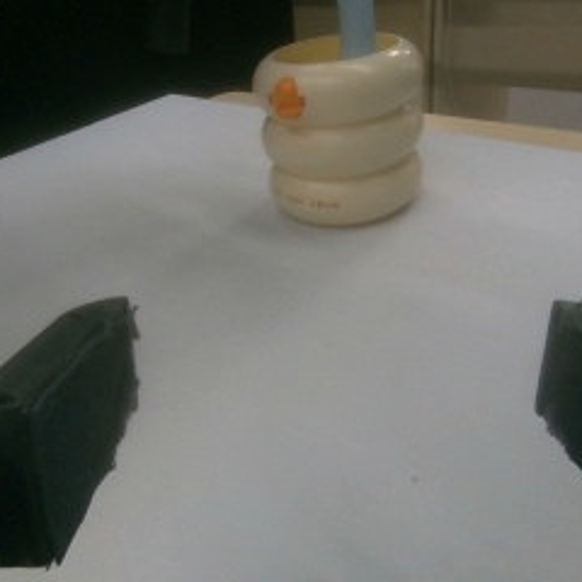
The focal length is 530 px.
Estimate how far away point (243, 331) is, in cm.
26.7
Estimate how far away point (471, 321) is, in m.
0.25
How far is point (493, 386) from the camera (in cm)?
21.5
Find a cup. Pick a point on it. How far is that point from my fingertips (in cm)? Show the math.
Where the fingertips would meet: pixel (329, 321), depth ≈ 11.2 cm
Cup: pixel (343, 124), depth ≈ 29.9 cm
Ahead = object depth - fingertip depth = 29.9 - 11.2 = 18.7 cm
Right of the fingertips ≈ 2.3 cm
Down from the fingertips ≈ -10.1 cm
Straight-line distance = √(ahead² + right² + down²) = √(18.7² + 2.3² + (-10.1)²) = 21.4 cm
